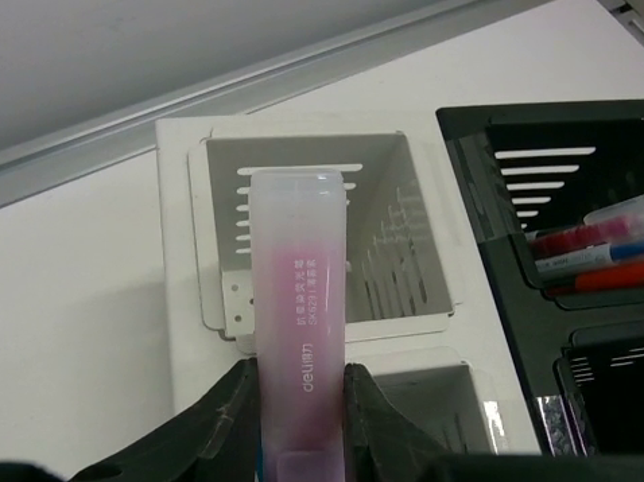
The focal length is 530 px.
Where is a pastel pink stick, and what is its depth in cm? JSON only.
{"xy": [297, 205], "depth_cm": 12.0}
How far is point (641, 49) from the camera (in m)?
0.432
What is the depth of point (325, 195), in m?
0.121
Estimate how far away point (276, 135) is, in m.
0.188
